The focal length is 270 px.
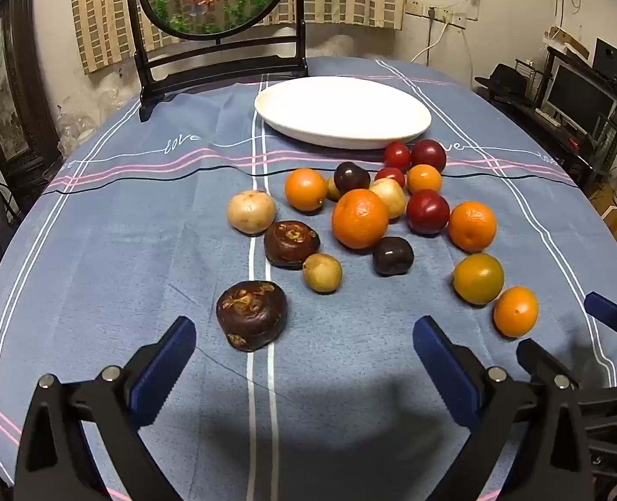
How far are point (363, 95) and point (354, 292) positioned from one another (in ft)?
1.220

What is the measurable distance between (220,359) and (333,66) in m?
0.643

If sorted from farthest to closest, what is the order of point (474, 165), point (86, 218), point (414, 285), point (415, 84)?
point (415, 84)
point (474, 165)
point (86, 218)
point (414, 285)

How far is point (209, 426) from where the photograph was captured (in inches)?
4.97

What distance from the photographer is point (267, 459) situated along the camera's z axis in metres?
0.116

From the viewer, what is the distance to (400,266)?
189mm

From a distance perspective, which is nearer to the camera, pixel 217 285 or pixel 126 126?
pixel 217 285

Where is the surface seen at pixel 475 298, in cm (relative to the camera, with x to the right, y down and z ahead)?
(12.1, 3.6, 16.5)

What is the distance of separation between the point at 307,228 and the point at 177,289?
111 mm

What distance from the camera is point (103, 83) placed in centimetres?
82.3

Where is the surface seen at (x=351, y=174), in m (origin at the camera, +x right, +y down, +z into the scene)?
(0.036, -0.063, 0.214)

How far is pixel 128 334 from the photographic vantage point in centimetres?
15.9

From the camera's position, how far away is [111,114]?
0.954 m

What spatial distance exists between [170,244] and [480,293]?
0.251 metres

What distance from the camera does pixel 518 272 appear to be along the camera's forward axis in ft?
0.631

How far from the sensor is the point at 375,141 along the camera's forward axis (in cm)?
26.5

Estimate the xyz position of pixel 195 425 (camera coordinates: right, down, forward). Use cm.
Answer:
(-6.7, 10.7, 12.6)

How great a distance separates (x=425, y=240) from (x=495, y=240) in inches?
3.26

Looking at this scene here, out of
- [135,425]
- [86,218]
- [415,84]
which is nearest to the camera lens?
[135,425]

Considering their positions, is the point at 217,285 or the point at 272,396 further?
the point at 217,285

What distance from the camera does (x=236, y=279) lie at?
19.4 centimetres

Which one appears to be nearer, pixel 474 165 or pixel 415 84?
pixel 474 165

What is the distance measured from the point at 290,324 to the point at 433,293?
0.108 m
